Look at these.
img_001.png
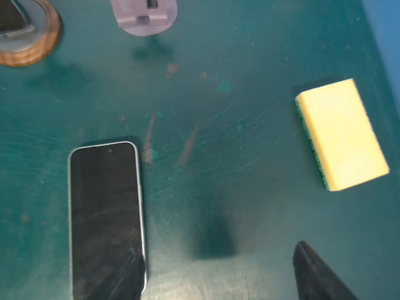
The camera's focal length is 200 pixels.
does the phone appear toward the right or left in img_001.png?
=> left
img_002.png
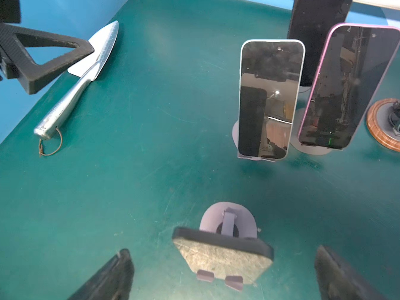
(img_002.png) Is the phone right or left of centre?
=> right
